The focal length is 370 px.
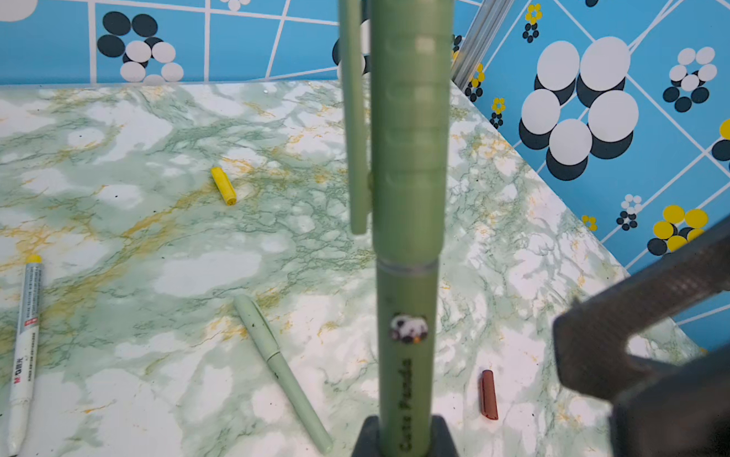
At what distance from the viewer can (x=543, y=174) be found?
2.268 feet

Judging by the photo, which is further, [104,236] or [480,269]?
[480,269]

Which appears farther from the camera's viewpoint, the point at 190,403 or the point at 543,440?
the point at 543,440

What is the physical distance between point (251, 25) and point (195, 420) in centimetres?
43.8

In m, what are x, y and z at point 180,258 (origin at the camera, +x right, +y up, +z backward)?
(-0.158, -0.024, -0.344)

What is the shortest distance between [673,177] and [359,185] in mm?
671

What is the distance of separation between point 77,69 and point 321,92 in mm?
281

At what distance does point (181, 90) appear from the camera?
1.528 ft

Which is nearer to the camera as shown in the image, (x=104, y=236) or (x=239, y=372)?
(x=239, y=372)

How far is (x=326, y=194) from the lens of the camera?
44.4cm

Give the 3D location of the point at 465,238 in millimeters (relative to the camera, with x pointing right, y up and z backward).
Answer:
(134, -12, -476)

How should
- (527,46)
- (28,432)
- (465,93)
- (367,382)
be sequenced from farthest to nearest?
1. (465,93)
2. (527,46)
3. (367,382)
4. (28,432)

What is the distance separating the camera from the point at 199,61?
0.50 meters

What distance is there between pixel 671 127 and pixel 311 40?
559 mm

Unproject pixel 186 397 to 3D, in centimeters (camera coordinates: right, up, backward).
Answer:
(-12.5, -11.3, -28.3)

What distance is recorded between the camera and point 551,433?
0.35 metres

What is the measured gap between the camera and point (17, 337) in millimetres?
269

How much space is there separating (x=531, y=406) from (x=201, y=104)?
1.590 ft

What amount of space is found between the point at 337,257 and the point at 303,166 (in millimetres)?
126

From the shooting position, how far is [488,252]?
0.47 meters

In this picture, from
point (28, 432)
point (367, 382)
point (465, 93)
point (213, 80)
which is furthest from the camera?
point (465, 93)

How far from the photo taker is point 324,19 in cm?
54.9

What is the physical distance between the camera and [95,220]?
1.116 feet
